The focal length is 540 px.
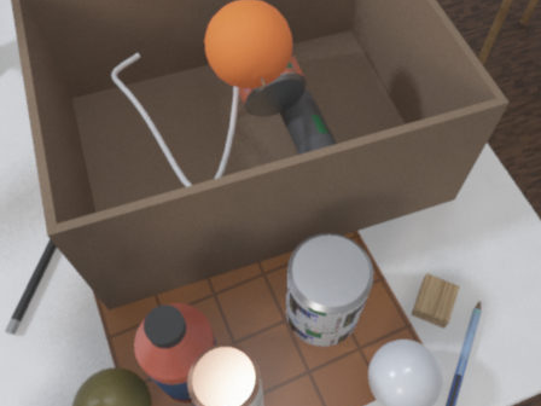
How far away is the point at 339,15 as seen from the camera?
2.379 ft

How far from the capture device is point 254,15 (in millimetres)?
487

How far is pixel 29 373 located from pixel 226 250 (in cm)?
22.3

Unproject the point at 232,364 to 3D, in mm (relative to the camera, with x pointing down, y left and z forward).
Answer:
(118, 27, 398)

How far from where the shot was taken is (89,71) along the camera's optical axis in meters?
0.672

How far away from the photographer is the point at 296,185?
47.2 cm

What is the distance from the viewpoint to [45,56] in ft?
1.951

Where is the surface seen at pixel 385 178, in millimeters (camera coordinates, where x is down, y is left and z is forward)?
(-24, -111, 516)

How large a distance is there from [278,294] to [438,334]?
168mm

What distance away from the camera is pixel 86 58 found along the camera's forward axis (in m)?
0.653

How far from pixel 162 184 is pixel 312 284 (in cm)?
25.6

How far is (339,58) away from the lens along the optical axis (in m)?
0.728

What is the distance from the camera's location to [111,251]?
18.25 inches

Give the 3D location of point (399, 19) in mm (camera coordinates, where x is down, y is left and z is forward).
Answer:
(-207, -146, 610)

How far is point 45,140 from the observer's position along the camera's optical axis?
0.467 m
